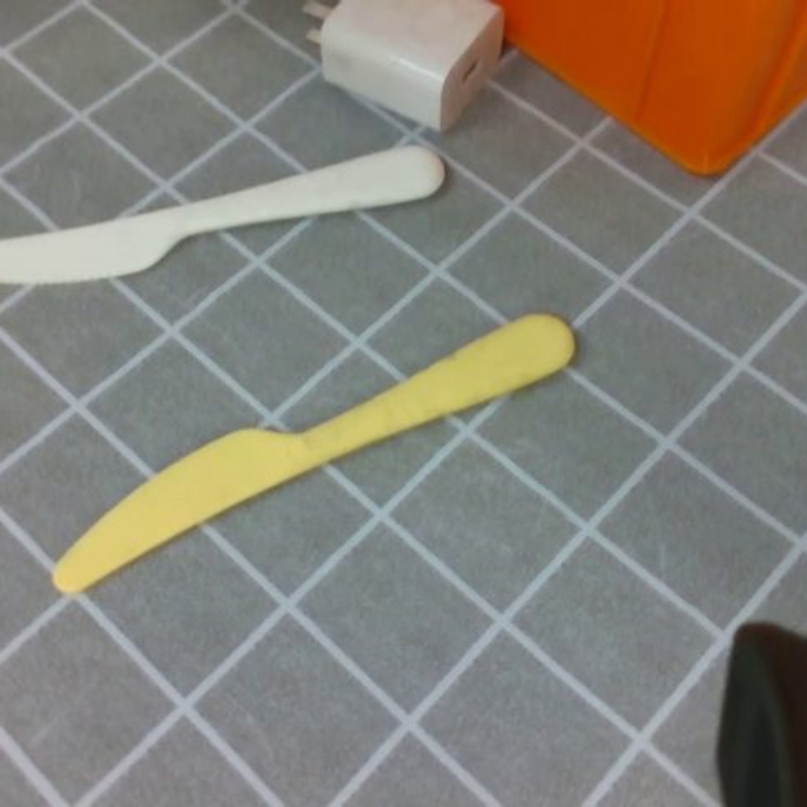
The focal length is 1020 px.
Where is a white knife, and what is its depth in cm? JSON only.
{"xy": [118, 247], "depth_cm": 35.9}
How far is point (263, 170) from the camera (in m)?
0.38
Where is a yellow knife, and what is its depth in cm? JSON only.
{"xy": [244, 463], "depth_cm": 31.8}
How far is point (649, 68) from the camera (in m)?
0.36
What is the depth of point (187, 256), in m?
0.36
